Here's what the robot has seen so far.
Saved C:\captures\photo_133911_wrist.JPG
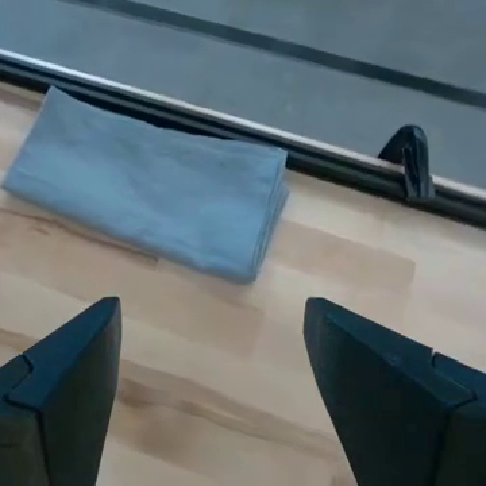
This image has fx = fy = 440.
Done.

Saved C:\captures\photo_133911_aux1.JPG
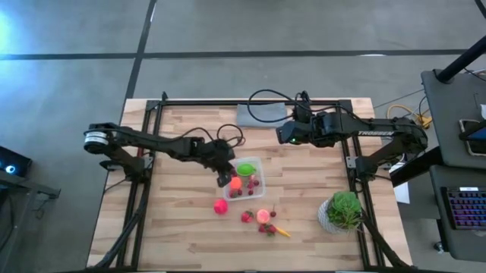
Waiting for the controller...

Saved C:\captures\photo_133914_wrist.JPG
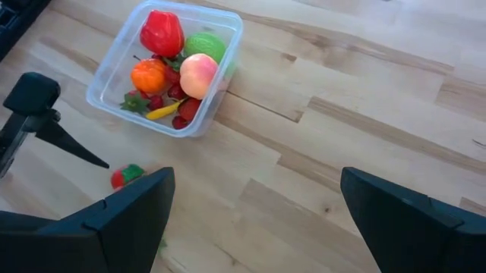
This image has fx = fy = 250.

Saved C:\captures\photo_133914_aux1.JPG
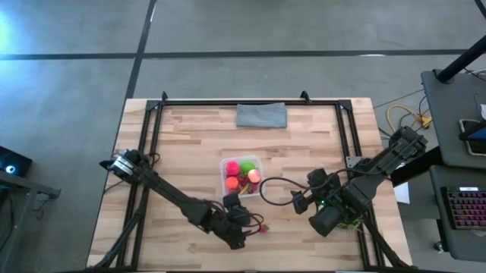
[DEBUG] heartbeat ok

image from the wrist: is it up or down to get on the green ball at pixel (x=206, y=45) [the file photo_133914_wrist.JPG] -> up
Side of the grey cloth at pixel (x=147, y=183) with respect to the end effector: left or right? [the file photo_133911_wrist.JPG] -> left
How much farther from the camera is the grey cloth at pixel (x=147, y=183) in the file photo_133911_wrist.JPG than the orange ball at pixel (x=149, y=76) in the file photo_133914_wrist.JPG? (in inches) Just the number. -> 2.9
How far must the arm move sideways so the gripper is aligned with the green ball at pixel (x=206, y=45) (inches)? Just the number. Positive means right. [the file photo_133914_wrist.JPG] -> -2.2
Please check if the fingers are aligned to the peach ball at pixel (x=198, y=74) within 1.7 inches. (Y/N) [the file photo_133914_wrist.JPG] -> N.
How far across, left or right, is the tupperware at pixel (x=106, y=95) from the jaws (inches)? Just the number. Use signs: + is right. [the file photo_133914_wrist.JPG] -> -7.6
